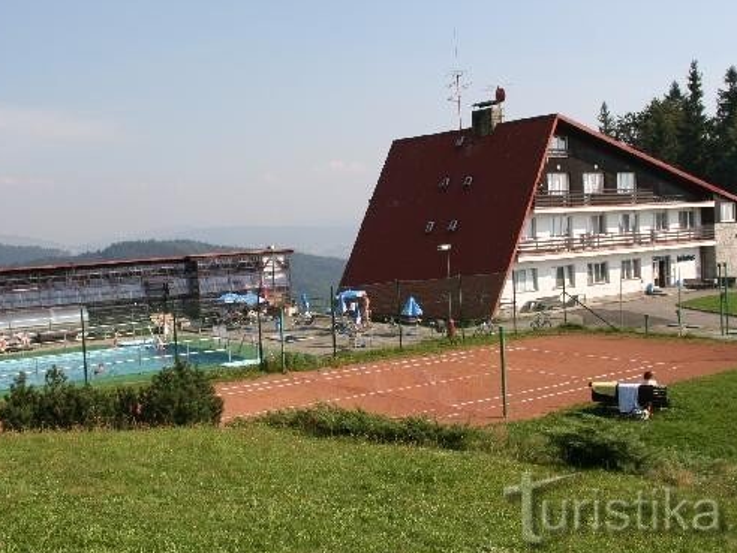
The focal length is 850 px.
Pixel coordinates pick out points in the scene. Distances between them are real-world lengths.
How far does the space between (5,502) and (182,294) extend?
35882 millimetres

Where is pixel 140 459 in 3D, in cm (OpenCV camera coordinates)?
(-315, 251, 1173)

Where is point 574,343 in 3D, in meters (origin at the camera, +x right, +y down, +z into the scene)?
(6.98, 2.28, 29.50)

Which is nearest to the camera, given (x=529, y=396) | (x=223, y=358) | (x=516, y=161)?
(x=529, y=396)

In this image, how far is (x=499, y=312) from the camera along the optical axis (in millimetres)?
36696

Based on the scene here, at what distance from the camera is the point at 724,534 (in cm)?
935

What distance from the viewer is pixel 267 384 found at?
23.6m

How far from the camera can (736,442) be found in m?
15.3

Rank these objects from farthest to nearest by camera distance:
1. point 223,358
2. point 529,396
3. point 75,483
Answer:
point 223,358
point 529,396
point 75,483

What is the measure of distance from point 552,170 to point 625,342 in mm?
14525

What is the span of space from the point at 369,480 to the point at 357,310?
25777 millimetres

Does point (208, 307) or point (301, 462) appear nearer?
point (301, 462)

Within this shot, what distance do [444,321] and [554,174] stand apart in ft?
34.9

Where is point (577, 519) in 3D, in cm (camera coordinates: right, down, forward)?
(227, 264, 956)

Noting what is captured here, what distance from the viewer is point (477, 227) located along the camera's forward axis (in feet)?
129

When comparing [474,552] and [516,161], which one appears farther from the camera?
[516,161]

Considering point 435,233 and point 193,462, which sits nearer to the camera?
point 193,462

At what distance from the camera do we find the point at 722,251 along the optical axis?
4891 cm

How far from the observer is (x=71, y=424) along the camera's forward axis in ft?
51.9

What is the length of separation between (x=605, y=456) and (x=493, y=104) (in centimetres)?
3218

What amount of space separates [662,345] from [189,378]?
56.7 feet

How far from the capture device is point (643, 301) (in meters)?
41.4

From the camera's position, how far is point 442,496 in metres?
10.3
